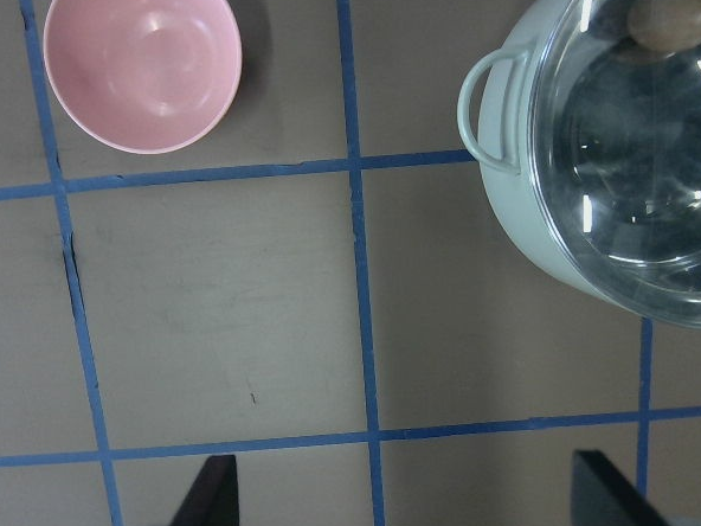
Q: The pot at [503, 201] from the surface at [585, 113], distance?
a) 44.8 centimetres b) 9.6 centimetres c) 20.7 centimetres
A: b) 9.6 centimetres
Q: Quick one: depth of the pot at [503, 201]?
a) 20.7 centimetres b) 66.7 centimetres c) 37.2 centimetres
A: c) 37.2 centimetres
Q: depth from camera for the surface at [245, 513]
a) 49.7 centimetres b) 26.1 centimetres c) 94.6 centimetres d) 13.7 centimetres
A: a) 49.7 centimetres
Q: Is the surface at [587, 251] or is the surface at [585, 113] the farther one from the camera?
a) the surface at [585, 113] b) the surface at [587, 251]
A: a) the surface at [585, 113]
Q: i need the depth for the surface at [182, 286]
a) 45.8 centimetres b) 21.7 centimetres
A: a) 45.8 centimetres
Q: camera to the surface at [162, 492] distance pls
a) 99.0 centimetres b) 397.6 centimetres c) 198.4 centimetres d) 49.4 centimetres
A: d) 49.4 centimetres
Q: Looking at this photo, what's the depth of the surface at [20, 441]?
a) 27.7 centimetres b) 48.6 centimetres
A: b) 48.6 centimetres
